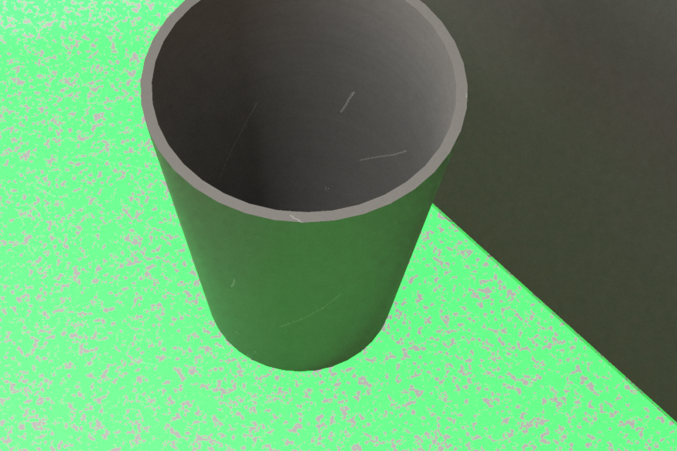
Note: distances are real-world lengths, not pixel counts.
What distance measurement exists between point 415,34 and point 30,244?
6.22 inches

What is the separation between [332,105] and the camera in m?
0.458

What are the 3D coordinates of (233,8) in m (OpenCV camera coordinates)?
(-0.030, -0.061, 0.420)

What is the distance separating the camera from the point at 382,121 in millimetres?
451

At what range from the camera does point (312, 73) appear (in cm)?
44.9

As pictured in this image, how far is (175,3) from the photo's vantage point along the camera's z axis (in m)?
0.551

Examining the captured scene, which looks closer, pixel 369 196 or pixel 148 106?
pixel 148 106

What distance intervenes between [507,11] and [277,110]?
173mm

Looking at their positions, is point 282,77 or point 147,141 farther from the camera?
point 147,141

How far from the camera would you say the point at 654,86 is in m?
0.556

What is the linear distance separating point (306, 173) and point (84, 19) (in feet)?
0.388

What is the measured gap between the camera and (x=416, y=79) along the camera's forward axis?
1.397 feet

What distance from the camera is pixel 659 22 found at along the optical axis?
0.532 meters

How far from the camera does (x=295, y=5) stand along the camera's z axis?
427 millimetres

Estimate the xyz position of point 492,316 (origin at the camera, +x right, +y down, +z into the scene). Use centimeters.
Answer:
(5.0, 3.0, 48.6)

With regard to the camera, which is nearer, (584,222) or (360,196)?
(360,196)

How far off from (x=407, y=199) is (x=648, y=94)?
0.688 feet

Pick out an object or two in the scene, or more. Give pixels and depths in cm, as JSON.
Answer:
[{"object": "cup", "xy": [302, 147], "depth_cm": 47.5}]
